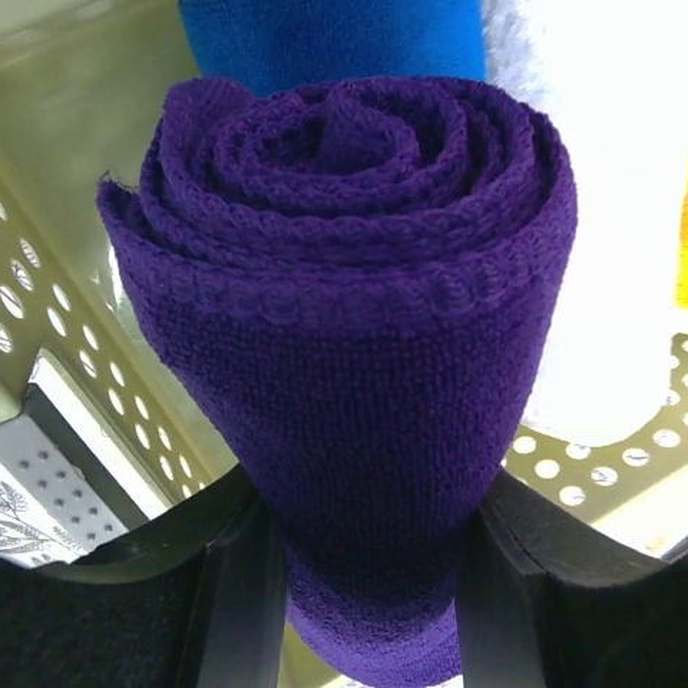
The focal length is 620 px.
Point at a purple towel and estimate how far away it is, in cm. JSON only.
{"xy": [341, 232], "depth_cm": 6.5}
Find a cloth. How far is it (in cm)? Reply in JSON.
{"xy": [273, 43], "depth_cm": 13.8}
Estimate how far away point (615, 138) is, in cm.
17.3
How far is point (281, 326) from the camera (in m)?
0.065
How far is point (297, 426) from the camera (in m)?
0.076
